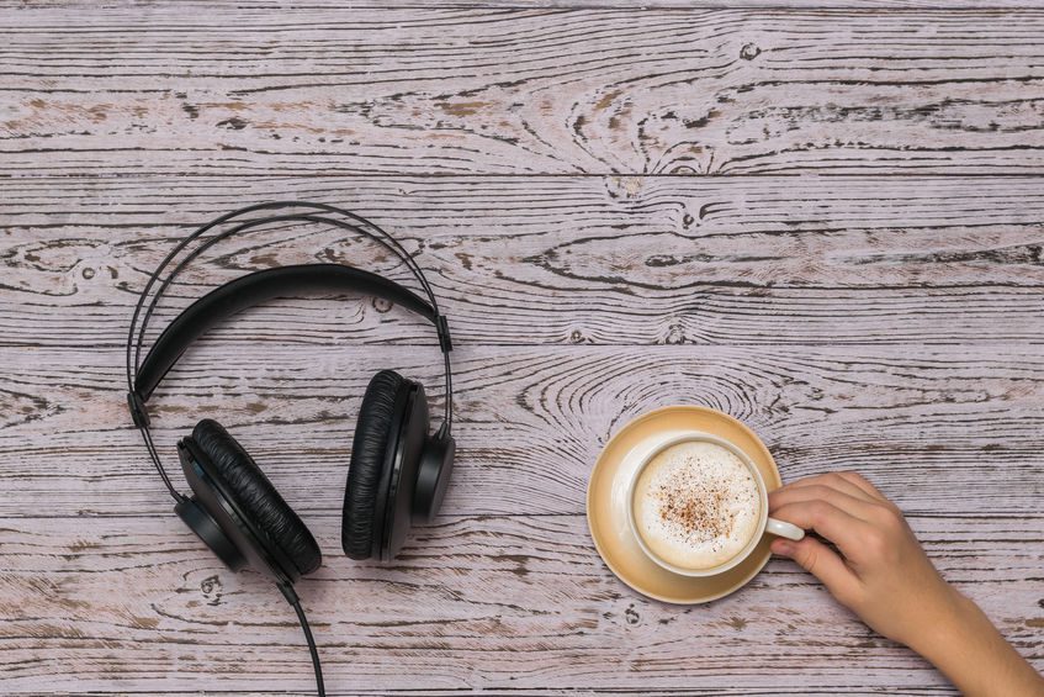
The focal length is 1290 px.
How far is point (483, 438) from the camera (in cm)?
81.7
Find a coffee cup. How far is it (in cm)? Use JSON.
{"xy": [700, 506], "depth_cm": 76.8}
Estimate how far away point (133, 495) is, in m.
0.81
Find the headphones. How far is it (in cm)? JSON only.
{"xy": [379, 438], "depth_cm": 72.9}
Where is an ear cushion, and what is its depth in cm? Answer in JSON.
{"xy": [369, 464], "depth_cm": 72.9}
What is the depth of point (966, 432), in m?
0.82
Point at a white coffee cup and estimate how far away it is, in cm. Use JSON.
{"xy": [762, 517], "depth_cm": 75.3}
